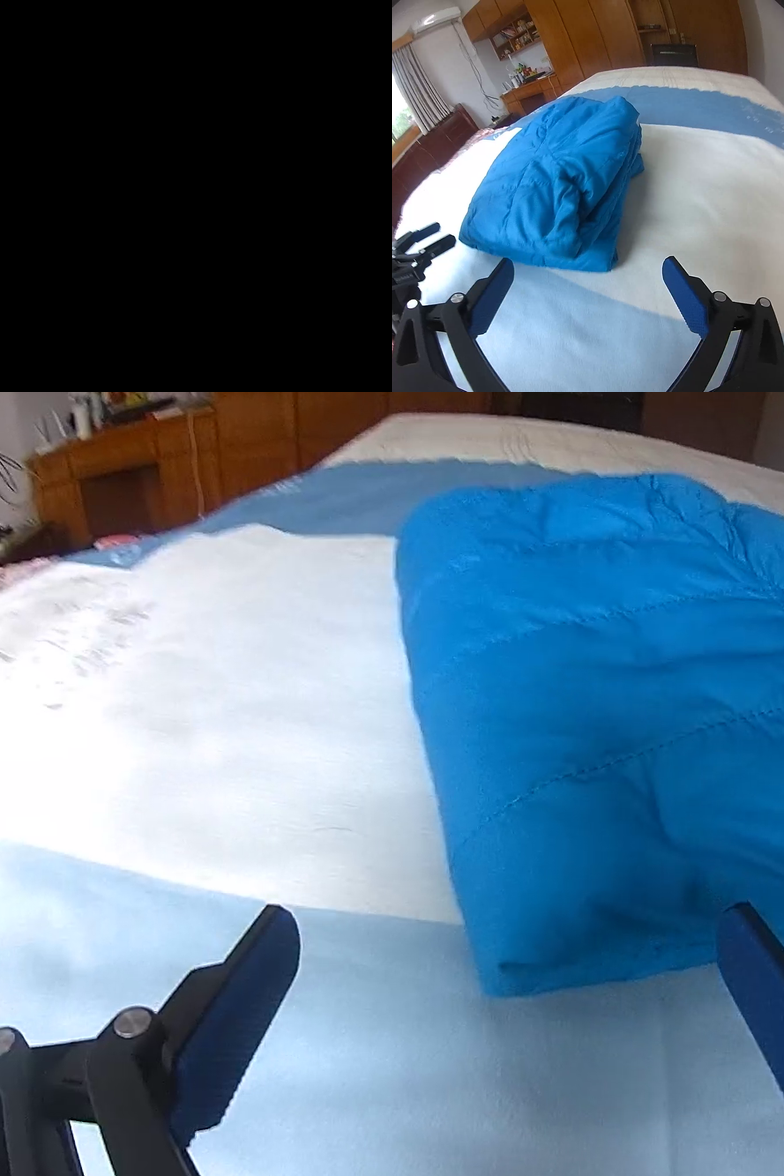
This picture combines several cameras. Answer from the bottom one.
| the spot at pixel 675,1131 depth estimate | 131 mm |
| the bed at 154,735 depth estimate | 305 mm |
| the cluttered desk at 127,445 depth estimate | 1901 mm |
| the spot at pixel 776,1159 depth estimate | 113 mm |
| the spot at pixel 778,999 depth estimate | 67 mm |
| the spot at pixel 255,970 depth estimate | 102 mm |
